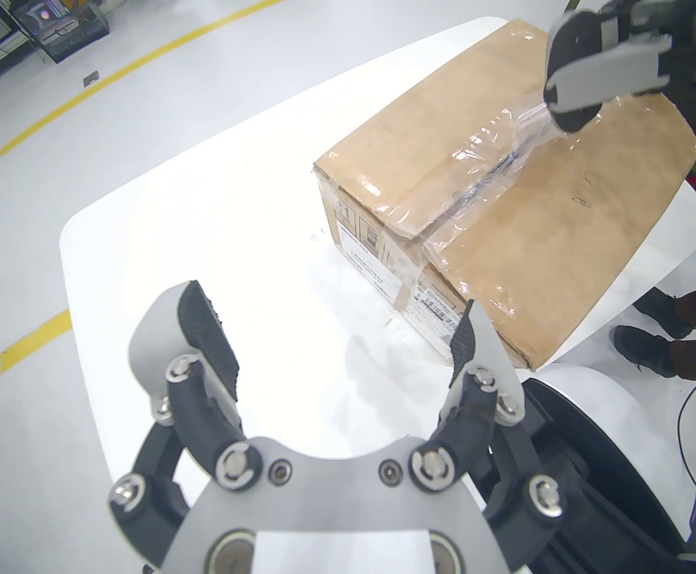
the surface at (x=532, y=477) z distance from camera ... 65 millimetres
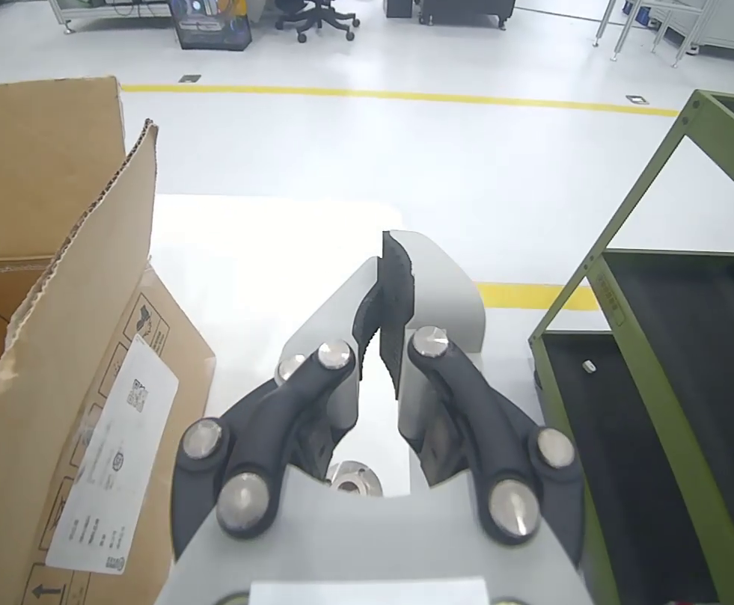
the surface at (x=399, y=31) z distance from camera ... 2652 millimetres
